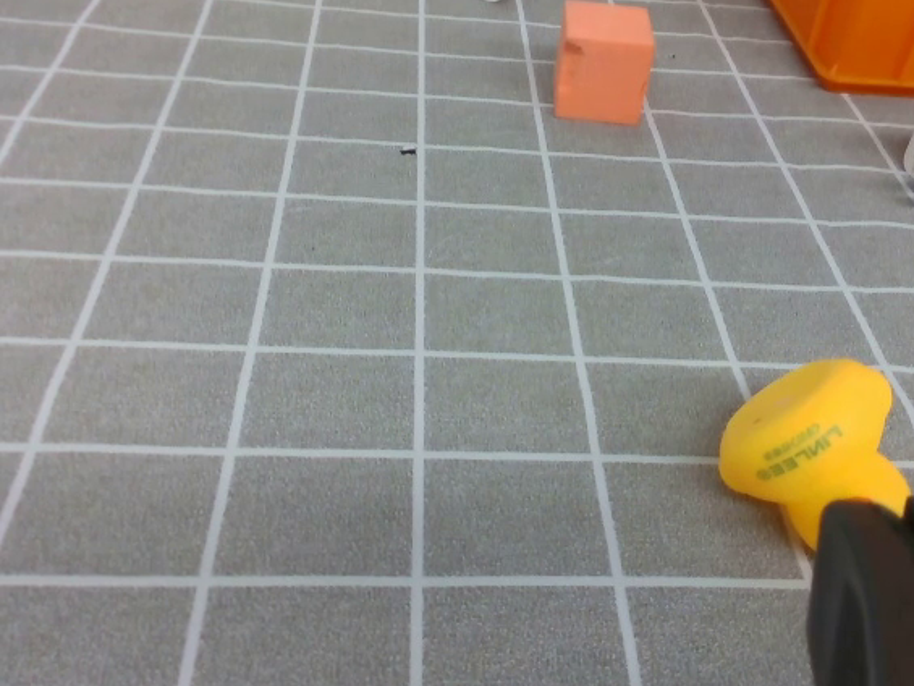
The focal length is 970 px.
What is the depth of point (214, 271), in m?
0.318
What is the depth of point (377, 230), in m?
0.344
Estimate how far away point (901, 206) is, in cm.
38.9
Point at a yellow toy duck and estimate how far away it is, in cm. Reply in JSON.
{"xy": [806, 434], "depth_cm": 23.8}
